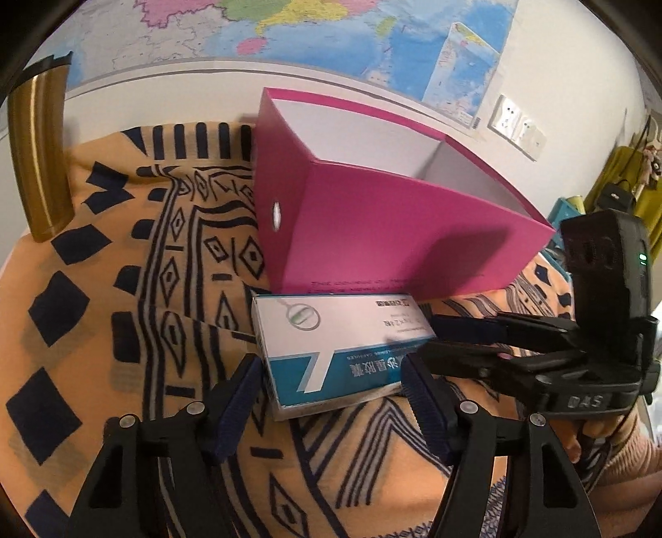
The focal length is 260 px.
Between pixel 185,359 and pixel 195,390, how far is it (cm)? Straight line: 1.8 cm.
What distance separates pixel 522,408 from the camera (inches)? Estimated at 6.4 in.
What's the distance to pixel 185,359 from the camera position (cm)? Roughly 12.5 cm from the viewpoint.
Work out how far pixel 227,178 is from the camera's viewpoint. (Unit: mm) Somewhere near 264 mm.
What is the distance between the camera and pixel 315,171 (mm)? 96 mm from the camera.
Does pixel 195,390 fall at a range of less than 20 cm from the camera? yes
